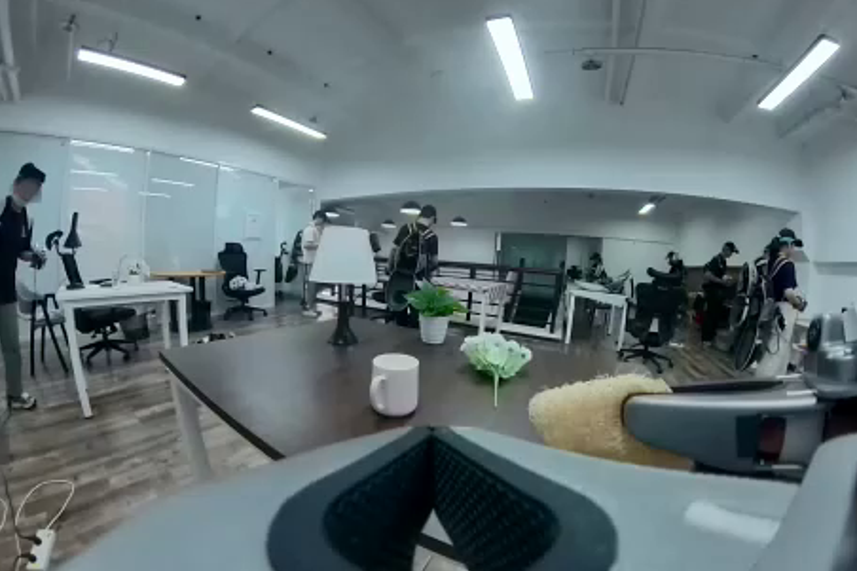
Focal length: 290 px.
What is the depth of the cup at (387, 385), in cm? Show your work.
Physical span ≈ 8.1 cm
Edge pixels: (370, 385), (418, 385)
Apparent span = 418 − 370 = 48 px
Depth = focal length × physical span ÷ apparent span = 290 × 8.1 ÷ 48 = 48.9 cm
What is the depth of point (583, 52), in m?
1.988
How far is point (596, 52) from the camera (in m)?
1.910
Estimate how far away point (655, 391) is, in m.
0.131
